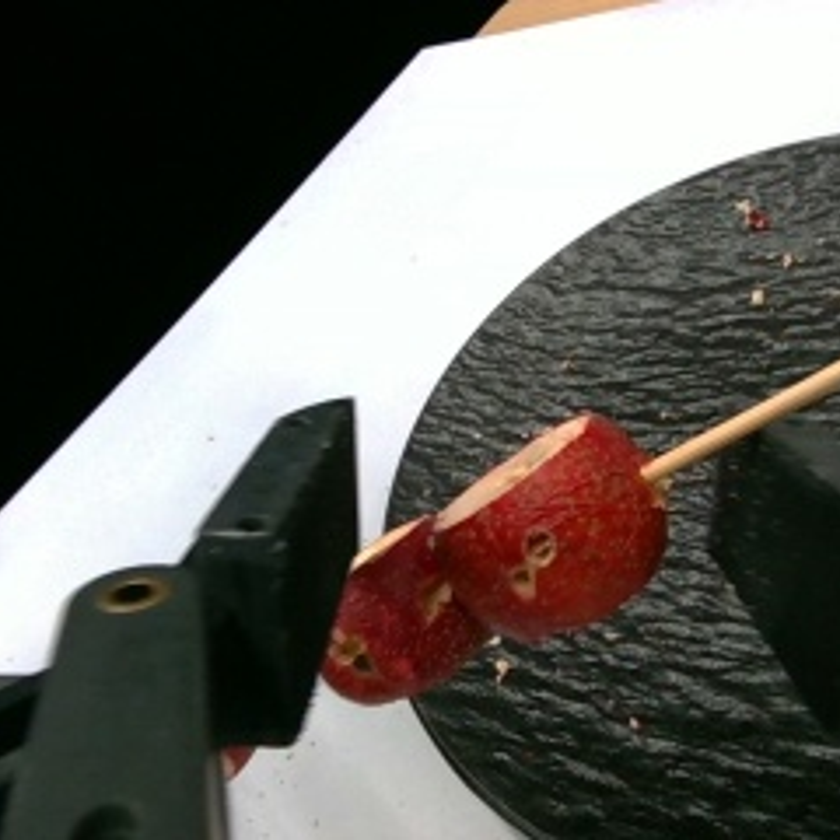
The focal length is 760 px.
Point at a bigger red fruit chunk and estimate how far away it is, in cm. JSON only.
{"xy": [547, 537], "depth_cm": 8.5}
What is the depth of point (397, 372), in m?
0.324
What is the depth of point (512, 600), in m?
0.087
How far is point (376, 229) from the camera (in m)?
0.426
